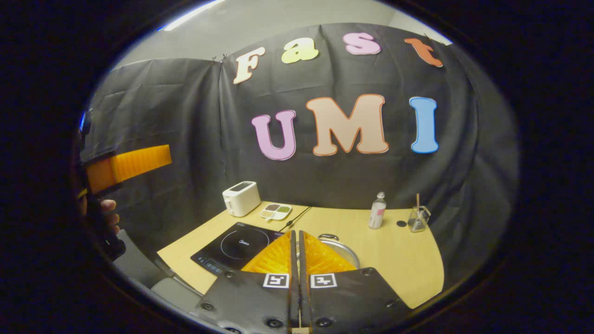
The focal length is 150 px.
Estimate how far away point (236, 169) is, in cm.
99.8
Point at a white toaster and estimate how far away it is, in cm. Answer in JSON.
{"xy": [241, 197], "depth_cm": 76.3}
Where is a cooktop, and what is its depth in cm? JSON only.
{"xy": [234, 245], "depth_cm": 46.0}
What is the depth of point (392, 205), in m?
0.677
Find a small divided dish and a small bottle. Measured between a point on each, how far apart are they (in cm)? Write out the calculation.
Small divided dish: at (275, 211), depth ≈ 78.4 cm
Small bottle: at (377, 211), depth ≈ 54.8 cm
Gap across the image ≈ 46.5 cm
Depth gap = 78.4 - 54.8 = 23.6 cm
Straight-line distance = √(gap across the image² + depth gap²) = √(46.5² + 23.6²) = 52.1 cm
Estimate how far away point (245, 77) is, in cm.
79.1
